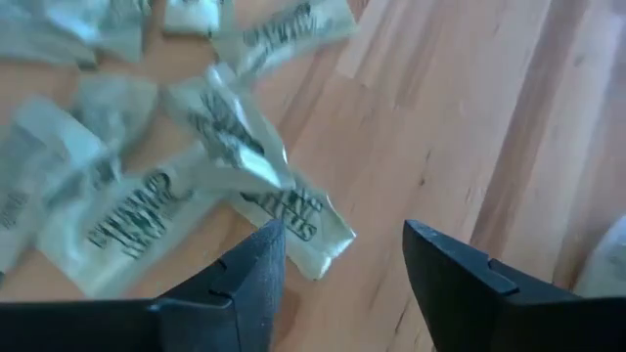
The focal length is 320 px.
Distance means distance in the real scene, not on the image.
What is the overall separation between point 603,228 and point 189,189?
192mm

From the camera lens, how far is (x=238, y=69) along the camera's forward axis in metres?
0.13

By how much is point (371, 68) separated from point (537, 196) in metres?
0.10

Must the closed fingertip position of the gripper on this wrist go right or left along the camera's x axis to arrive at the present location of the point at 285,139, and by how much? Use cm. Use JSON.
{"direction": "left", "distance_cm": 2.4}

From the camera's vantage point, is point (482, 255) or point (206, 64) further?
point (206, 64)

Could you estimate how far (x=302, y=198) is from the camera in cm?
12.4

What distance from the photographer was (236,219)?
125mm

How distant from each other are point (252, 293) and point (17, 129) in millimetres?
109

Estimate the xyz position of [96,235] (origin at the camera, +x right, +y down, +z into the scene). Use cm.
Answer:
(-7.5, 2.0, 10.6)

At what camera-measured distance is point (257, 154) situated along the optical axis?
0.12 metres

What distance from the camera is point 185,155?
0.12 metres

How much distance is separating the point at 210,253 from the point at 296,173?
46 mm

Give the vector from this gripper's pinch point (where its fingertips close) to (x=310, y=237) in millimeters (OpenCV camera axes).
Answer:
(-13, 5, 13)

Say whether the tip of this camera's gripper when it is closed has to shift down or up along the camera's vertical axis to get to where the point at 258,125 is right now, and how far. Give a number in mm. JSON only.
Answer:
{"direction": "up", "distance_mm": 39}

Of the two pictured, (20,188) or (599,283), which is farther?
(599,283)

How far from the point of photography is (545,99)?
161 mm

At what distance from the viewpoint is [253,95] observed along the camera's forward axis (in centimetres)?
13.4

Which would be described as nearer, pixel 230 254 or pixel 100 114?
pixel 230 254

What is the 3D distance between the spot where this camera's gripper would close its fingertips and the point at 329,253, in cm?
1.8

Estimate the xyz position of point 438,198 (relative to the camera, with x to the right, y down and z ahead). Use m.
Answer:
(0.054, 0.009, 0.141)

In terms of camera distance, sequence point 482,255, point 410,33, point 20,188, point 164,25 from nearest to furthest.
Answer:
1. point 482,255
2. point 20,188
3. point 164,25
4. point 410,33

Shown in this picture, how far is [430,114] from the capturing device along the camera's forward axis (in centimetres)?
14.7

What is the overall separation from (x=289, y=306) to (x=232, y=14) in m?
0.12

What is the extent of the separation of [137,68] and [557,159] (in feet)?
0.64

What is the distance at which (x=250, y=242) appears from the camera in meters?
0.09

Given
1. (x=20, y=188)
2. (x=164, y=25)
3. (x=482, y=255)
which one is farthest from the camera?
(x=164, y=25)

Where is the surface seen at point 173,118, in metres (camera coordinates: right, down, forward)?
(-0.057, -0.023, 0.126)
